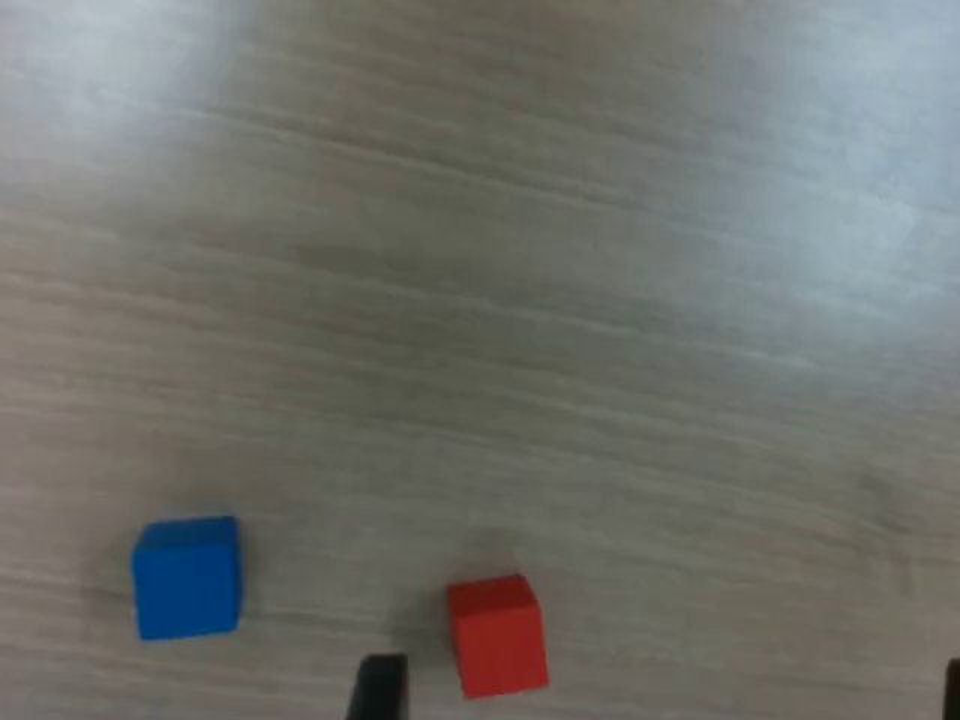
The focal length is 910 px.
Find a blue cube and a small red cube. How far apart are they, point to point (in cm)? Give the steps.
Blue cube: at (188, 573), depth ≈ 24.8 cm
Small red cube: at (495, 614), depth ≈ 26.4 cm
Gap in the image plane ≈ 8.4 cm
Depth gap = 26.4 - 24.8 = 1.6 cm
Straight-line distance = √(gap in the image plane² + depth gap²) = √(8.4² + 1.6²) = 8.6 cm
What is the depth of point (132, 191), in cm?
25.8
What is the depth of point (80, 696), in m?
0.273
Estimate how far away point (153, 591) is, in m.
0.246
